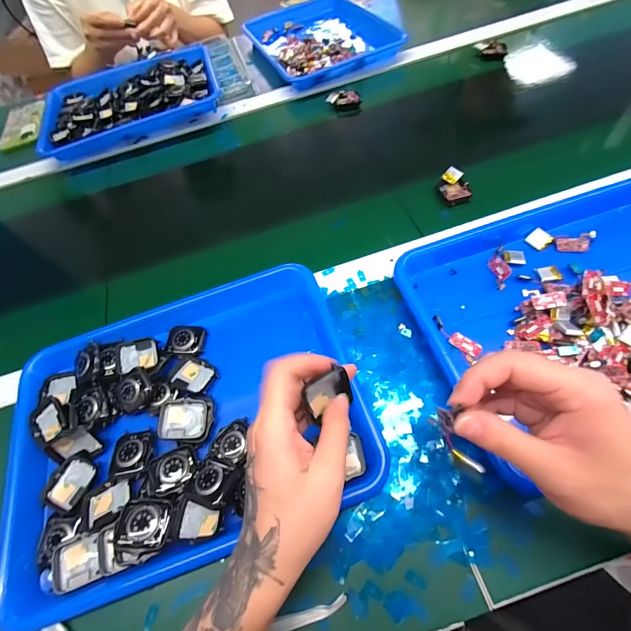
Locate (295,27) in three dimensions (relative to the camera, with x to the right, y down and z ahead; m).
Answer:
(-0.044, -0.637, 0.737)

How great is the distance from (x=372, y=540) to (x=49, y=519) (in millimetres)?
290

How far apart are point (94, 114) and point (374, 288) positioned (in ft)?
1.946

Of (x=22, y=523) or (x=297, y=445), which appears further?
(x=22, y=523)

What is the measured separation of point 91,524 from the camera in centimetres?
29.2

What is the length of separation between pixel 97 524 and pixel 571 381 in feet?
1.236

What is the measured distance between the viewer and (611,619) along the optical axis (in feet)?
1.112

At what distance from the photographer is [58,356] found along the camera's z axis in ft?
1.248

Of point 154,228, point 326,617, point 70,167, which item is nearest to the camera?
point 326,617

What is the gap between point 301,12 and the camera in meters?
0.761

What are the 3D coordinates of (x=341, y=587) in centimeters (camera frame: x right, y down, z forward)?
(2.1, 21.5, 26.4)

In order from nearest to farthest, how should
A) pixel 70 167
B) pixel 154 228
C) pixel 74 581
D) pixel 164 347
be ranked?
1. pixel 74 581
2. pixel 164 347
3. pixel 70 167
4. pixel 154 228

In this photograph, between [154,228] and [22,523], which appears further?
[154,228]

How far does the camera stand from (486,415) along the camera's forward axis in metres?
0.197

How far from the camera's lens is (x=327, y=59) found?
1.990ft

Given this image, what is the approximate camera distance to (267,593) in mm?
191

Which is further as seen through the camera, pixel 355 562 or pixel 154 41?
pixel 154 41

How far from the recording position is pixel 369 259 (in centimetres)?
41.0

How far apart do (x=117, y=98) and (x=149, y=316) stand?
0.487 m

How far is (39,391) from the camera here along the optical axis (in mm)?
358

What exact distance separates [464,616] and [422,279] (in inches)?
11.55

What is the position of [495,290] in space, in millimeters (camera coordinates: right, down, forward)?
(196, -27, 363)

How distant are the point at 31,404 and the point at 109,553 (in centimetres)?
17.7
